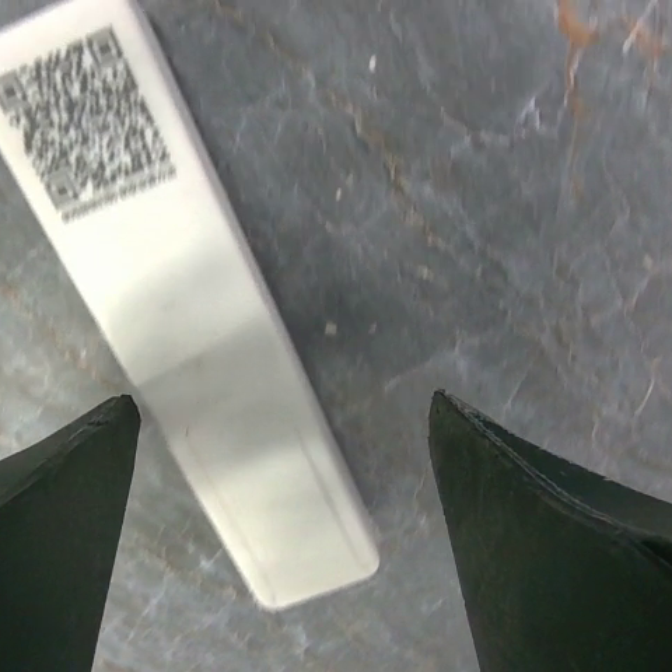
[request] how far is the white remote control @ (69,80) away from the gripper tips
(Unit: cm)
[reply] 8.5cm in a straight line.
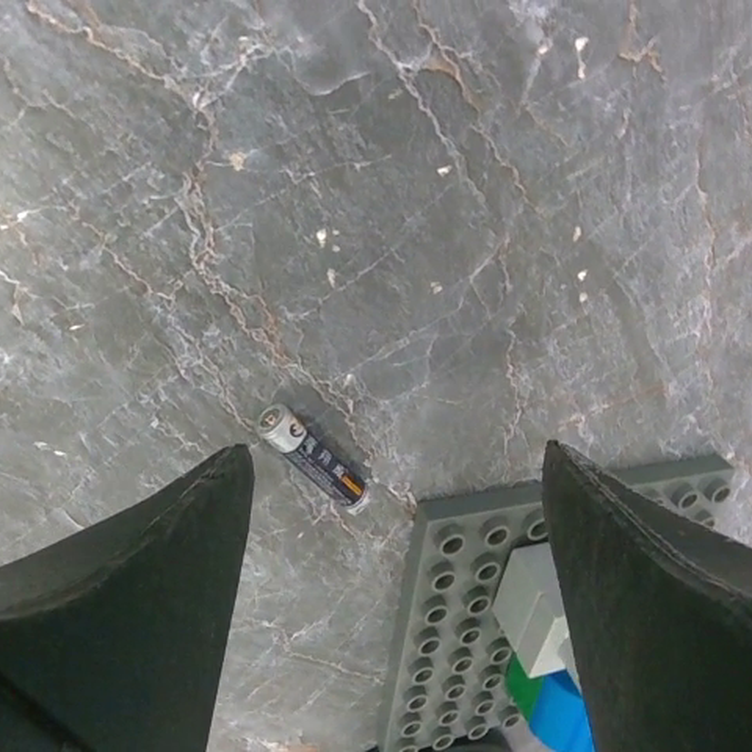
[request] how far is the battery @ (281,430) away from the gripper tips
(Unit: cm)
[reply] 3.6cm in a straight line.
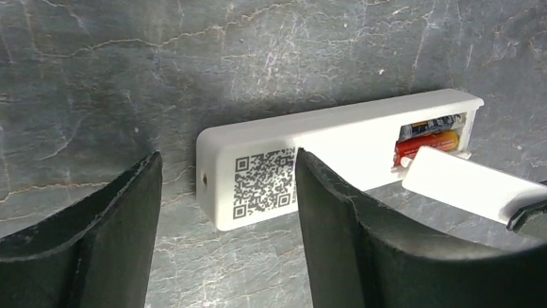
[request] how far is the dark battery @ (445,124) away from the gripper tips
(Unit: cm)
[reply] 11.5cm in a straight line.
